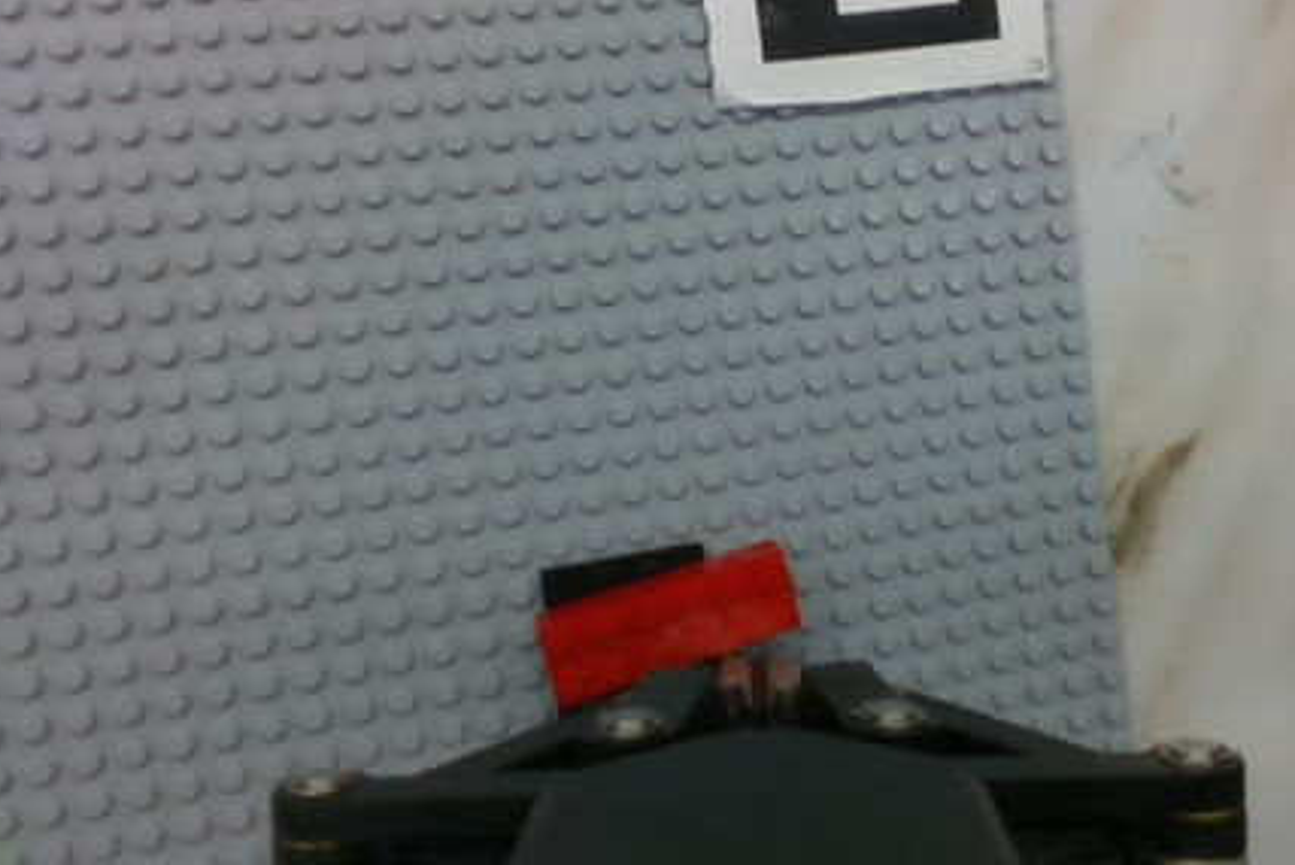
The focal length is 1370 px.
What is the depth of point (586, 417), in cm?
26.7
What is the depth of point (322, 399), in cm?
25.7
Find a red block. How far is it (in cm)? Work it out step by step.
Position in the image: (711, 608)
Endpoints: (547, 663), (790, 584)
Size in pixels = sqrt((790 - 547)^2 + (663 - 584)^2) = 256 px
True size: about 4.8 cm
Depth = focal length * true size / size in pixels = 1370 * 4.8 / 256 = 25.7 cm
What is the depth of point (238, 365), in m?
0.253
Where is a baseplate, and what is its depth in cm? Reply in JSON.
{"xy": [341, 317], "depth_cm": 25.6}
